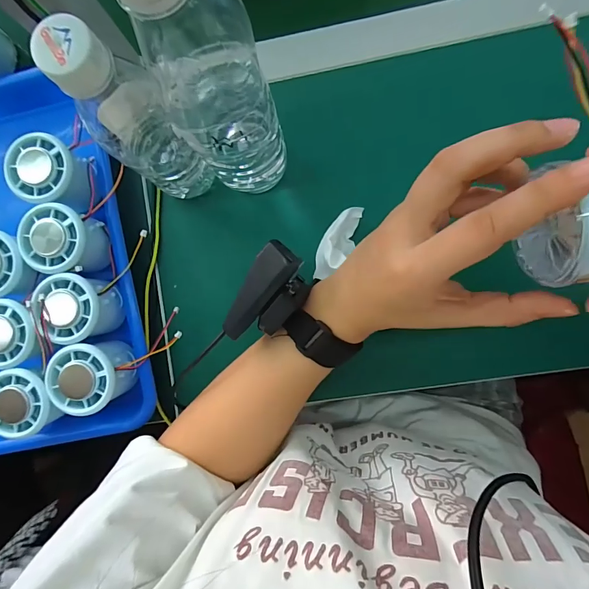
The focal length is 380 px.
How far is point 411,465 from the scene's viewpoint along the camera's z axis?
0.934ft

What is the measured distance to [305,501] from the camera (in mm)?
232

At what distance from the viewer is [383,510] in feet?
0.83

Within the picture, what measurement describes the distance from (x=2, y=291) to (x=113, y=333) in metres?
0.09

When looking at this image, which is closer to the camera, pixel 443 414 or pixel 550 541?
pixel 550 541

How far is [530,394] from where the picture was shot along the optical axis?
59.1cm

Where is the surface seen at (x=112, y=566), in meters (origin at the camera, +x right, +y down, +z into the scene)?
(-0.096, 0.144, 0.200)

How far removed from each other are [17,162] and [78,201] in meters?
0.05

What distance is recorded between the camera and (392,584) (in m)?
0.19

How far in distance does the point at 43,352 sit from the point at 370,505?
27.5 cm

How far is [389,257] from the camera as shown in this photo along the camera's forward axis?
0.20 m

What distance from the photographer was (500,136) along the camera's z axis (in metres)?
0.16

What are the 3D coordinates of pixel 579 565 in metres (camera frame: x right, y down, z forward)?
(0.147, 0.140, 0.198)

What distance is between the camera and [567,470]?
1.793ft

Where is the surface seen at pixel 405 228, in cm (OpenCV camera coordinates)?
(5.6, -3.3, 19.0)

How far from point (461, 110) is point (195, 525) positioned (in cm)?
38.9

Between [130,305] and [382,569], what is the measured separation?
264 mm

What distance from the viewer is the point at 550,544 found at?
209 millimetres

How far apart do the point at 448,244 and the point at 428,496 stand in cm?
17.3

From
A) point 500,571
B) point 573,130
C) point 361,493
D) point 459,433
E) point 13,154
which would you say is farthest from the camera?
point 459,433

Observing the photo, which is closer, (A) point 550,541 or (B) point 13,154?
(A) point 550,541

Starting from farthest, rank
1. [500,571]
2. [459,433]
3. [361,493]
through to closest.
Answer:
[459,433] → [361,493] → [500,571]

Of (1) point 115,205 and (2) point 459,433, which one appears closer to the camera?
(1) point 115,205
